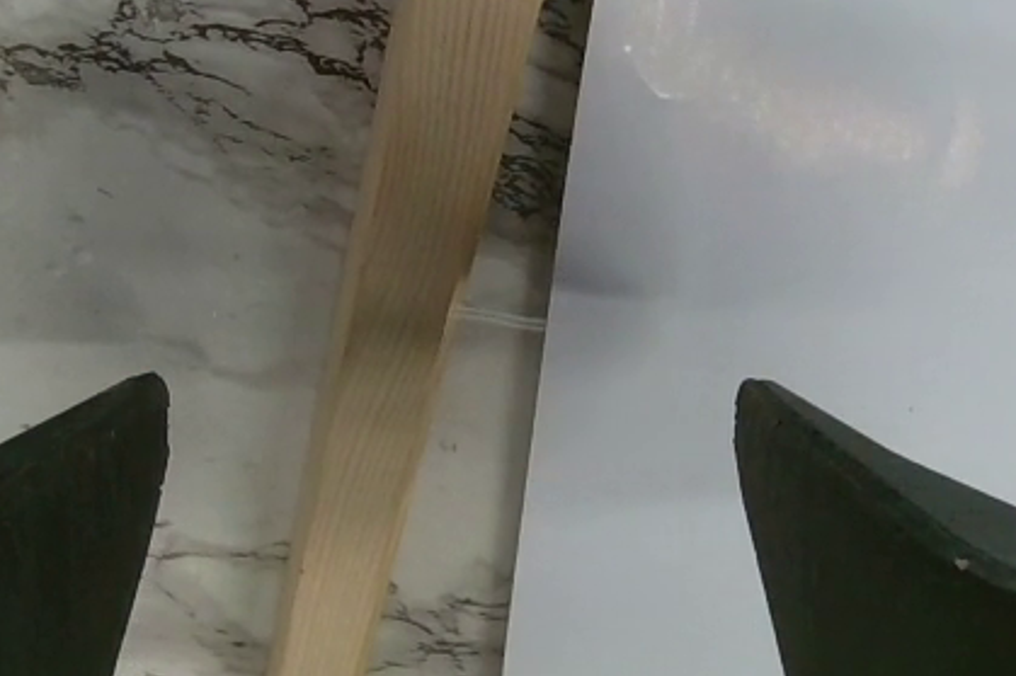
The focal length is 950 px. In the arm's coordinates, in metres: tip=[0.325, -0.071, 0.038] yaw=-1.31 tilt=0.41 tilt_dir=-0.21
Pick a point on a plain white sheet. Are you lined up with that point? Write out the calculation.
Plain white sheet: pixel (917, 146)
Where the gripper would land: (440, 366)
Gap right in the picture ≈ 0.088 m
Gap up in the picture ≈ 0.027 m
Picture right, in the arm's axes = (cos(yaw), sin(yaw)) = (cos(-1.31), sin(-1.31)) = (0.258, -0.966)
Picture up, in the arm's axes = (-sin(yaw), cos(yaw)) = (0.966, 0.258)
Move = gap right × picture right + gap up × picture up = 0.088 × (0.258, -0.966) + 0.027 × (0.966, 0.258) = (0.049, -0.078) m
New position = tip + move = (0.325, -0.071) + (0.049, -0.078) = (0.374, -0.149) m
Distance to move = √(0.049² + (-0.078)²) = 0.092 m
Lined up (within 0.02 m)? 0.092 ≥ 0.02, so no
